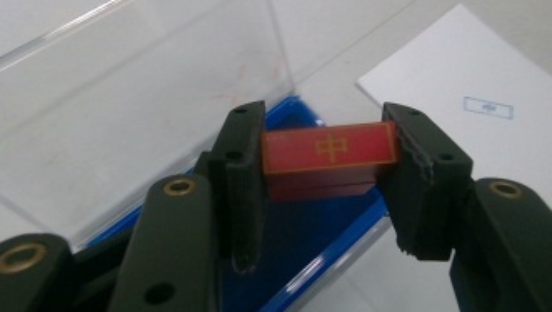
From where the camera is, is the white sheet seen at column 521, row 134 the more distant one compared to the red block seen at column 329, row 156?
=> yes
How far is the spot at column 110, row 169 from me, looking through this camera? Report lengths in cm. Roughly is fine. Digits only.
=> 20
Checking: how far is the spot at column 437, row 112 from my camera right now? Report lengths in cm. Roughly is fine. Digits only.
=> 22
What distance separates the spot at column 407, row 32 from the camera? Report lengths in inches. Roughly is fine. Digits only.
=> 10
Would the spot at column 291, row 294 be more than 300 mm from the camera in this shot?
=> no
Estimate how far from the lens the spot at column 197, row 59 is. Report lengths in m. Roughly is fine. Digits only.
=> 0.23
